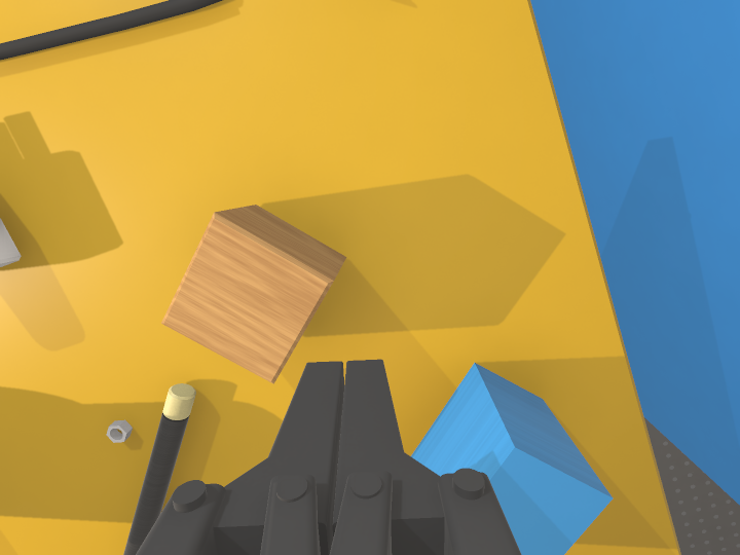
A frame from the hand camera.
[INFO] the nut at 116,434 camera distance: 20.5 centimetres
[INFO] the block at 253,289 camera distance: 13.6 centimetres
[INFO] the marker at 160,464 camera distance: 19.6 centimetres
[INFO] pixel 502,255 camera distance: 17.6 centimetres
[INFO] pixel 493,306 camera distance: 18.2 centimetres
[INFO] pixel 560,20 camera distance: 60.9 centimetres
